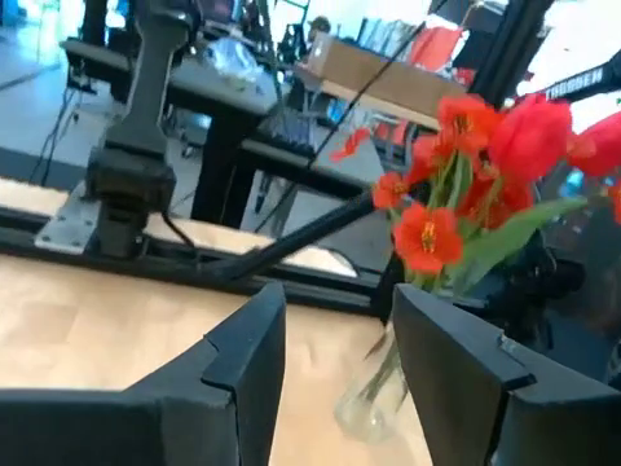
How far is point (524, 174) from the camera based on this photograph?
239 millimetres

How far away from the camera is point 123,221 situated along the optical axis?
46.2cm

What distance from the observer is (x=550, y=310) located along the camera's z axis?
0.66m

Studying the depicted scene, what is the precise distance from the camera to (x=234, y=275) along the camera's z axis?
518 millimetres

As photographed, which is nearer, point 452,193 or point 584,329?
point 452,193

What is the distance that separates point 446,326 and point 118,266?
0.47 meters

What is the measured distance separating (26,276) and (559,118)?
19.12 inches

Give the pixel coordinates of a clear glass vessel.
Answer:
(373,396)

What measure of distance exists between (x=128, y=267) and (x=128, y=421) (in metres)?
0.48

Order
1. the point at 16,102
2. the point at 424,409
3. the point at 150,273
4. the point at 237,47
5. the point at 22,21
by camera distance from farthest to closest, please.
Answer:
the point at 22,21, the point at 16,102, the point at 237,47, the point at 150,273, the point at 424,409

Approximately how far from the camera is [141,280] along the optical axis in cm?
48.4

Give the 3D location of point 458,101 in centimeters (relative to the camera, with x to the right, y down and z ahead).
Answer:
(8.8, -7.8, 25.2)

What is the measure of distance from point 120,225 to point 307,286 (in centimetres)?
24.5

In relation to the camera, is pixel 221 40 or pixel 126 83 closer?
pixel 126 83

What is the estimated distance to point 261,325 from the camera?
0.260 feet

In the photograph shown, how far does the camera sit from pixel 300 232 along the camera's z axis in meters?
0.51

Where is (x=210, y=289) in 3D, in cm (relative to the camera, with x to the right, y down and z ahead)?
(-12.3, 6.9, 51.2)

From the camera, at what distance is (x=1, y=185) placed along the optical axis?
55.3cm
